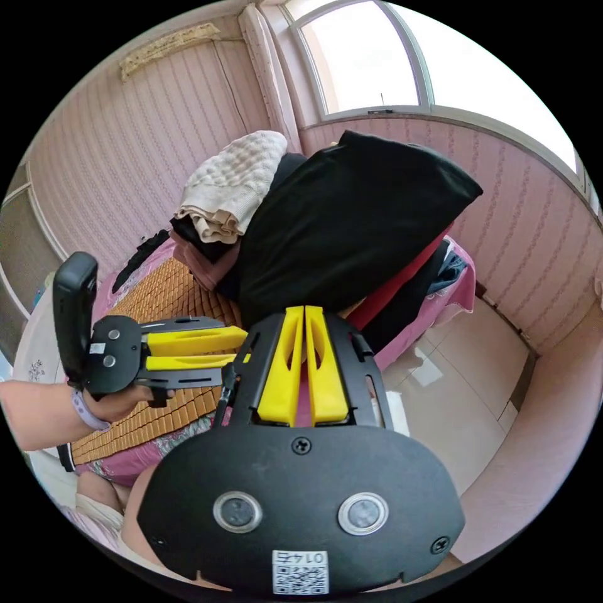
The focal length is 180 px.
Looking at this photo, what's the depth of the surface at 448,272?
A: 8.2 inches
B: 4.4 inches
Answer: A
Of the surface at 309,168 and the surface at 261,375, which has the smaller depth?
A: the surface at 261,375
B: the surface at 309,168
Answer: A
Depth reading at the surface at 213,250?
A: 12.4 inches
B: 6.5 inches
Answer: A
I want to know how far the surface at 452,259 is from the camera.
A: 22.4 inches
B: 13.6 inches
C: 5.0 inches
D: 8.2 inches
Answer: D
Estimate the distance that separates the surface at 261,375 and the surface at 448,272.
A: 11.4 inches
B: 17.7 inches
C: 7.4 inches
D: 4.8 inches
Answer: A
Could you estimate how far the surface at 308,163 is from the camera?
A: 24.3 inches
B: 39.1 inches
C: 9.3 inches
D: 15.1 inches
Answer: C
